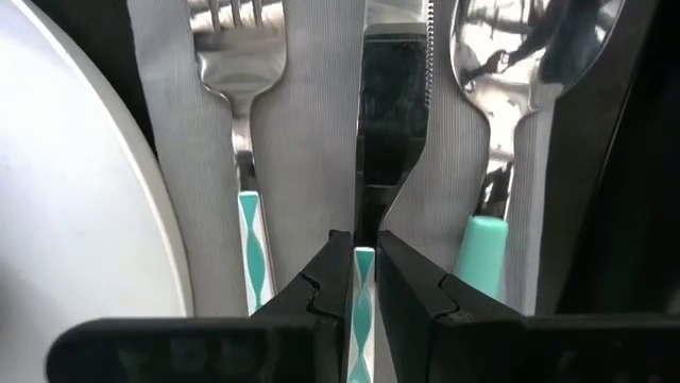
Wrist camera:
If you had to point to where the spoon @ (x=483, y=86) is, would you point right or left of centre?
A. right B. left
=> A
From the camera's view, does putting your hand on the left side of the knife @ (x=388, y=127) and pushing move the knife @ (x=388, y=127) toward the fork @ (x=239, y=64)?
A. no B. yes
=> A
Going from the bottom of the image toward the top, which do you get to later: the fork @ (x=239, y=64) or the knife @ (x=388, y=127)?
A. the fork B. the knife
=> A
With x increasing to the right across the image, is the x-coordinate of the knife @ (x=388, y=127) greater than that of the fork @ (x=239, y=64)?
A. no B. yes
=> B
